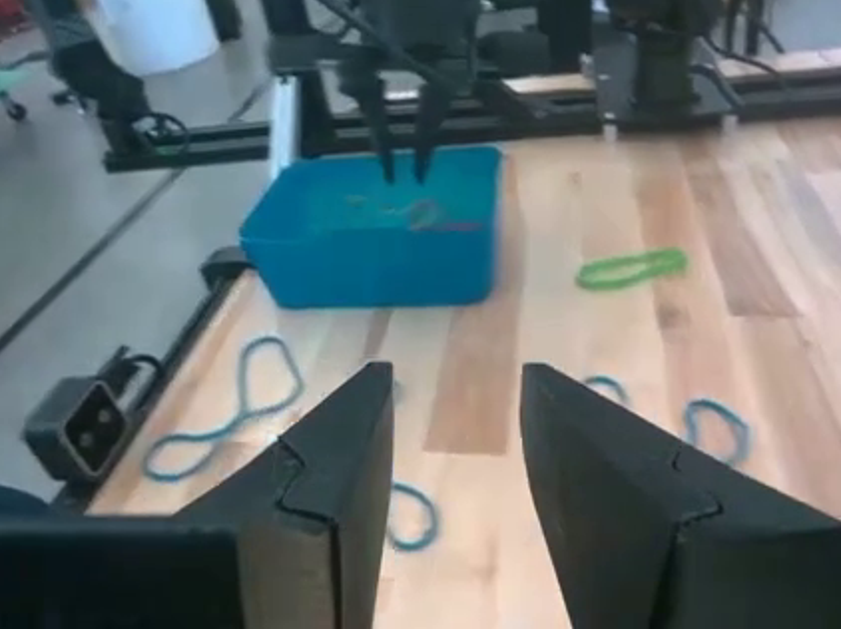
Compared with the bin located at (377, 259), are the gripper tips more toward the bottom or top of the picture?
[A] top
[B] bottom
B
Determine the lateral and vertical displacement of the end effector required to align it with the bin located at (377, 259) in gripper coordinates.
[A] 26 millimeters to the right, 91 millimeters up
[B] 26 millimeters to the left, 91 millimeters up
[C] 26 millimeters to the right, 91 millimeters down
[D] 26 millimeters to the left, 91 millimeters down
D
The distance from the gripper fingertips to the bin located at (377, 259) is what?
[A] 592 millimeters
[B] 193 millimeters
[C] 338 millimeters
C
